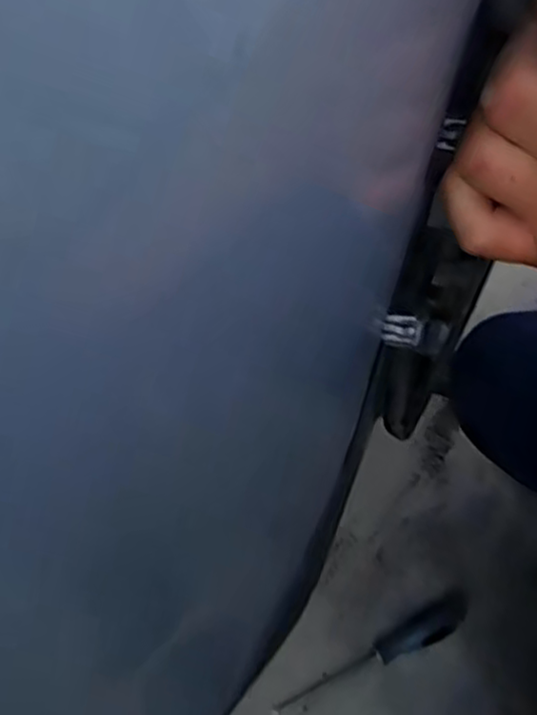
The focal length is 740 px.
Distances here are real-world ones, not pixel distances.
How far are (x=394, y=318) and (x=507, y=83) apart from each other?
12.0 centimetres

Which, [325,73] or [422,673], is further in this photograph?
[422,673]

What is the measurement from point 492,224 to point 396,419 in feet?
0.429

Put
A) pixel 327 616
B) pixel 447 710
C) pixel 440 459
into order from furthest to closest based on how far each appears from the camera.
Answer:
pixel 440 459 > pixel 327 616 > pixel 447 710

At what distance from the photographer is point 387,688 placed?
768 millimetres

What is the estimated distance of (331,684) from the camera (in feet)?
2.550

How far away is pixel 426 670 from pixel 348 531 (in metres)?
0.179

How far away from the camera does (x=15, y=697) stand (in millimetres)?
520

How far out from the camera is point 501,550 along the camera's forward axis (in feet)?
2.793

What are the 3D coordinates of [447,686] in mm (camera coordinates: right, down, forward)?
(171, 317, 742)

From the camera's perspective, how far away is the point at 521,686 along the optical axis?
0.762m

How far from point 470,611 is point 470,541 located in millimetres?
79

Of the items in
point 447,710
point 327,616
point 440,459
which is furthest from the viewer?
point 440,459

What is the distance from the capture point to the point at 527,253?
0.264 metres

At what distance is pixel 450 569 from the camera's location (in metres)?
0.832

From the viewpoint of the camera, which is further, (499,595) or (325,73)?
(499,595)

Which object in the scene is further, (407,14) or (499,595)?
(499,595)

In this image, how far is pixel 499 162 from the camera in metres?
0.240

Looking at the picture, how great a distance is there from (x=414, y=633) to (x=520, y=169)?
63.7cm

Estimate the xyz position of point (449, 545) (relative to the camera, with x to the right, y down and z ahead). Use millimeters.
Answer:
(201, 208, 846)

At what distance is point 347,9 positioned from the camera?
0.657 meters

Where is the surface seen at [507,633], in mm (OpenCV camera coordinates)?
(247, 285, 798)

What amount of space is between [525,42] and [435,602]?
0.679 m
